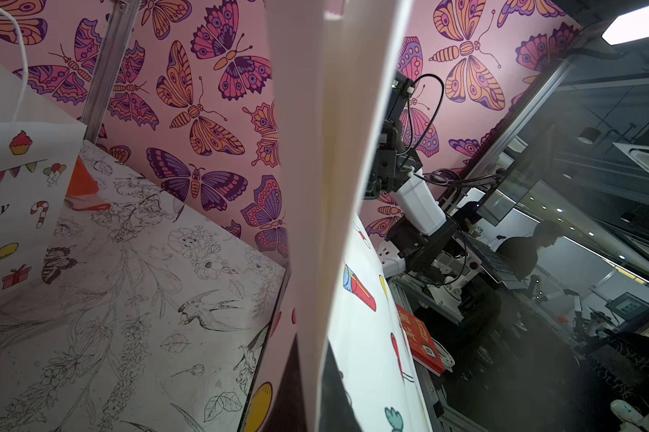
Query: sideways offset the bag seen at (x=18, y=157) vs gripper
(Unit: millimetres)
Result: left by 324
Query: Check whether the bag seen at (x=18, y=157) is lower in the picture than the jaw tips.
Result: no
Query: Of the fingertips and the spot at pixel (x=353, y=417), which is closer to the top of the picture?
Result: the fingertips
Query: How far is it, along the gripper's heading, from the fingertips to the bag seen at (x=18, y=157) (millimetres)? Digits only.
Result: 207
